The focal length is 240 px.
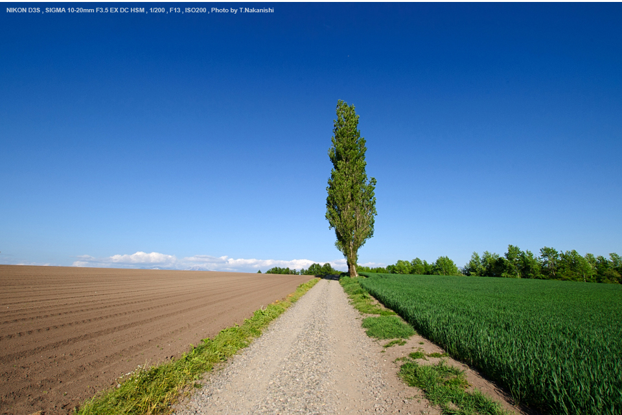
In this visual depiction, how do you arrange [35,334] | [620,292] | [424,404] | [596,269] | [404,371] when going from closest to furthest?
[424,404] → [404,371] → [35,334] → [620,292] → [596,269]

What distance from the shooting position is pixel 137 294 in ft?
57.9

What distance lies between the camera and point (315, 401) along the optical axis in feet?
15.1

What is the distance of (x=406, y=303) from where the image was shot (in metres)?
12.6

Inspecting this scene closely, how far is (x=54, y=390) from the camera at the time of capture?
464 cm

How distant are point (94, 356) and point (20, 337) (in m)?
3.33

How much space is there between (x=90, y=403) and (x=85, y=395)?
678 mm

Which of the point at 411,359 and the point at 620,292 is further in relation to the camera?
the point at 620,292

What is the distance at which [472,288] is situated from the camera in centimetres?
2591

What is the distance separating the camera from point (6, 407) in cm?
412

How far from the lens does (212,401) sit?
4.52 meters

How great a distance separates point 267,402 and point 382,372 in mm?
2973

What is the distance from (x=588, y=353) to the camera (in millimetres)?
5066

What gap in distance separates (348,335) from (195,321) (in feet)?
20.9

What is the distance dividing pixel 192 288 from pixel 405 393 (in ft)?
78.2

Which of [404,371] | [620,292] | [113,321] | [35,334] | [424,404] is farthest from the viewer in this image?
[620,292]

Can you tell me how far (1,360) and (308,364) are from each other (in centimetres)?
743

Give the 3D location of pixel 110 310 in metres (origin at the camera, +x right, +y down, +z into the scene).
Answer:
(-9.48, 4.89, 11.37)

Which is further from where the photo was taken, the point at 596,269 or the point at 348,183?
the point at 596,269

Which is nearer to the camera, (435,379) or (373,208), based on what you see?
(435,379)

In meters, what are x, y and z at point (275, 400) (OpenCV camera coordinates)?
(-0.68, 3.66, 4.56)

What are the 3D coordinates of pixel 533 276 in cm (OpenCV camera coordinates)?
(6596, 2045, 7125)

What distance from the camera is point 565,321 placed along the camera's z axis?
9195 millimetres
